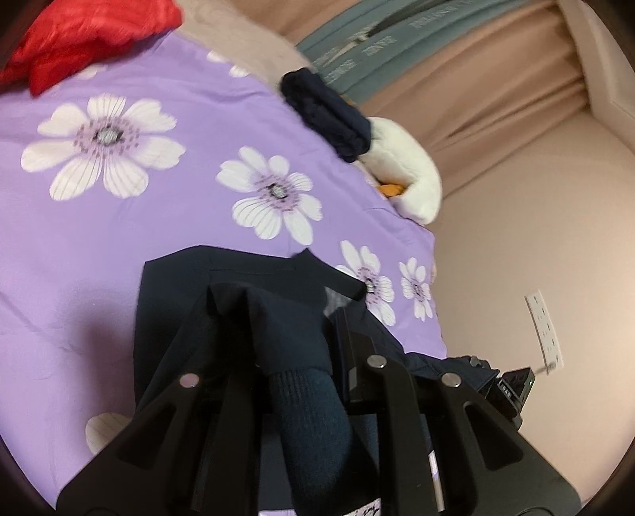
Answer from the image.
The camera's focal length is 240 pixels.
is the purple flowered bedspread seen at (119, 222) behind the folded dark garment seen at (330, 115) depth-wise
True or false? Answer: false
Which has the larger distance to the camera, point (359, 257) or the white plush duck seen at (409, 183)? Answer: Farther: the white plush duck seen at (409, 183)
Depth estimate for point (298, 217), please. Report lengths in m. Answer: Roughly 0.481m from the viewpoint.
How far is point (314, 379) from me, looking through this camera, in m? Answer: The camera is 0.067m from point (314, 379).
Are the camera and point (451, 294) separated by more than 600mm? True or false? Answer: true
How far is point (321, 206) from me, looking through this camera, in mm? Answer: 575mm or so.
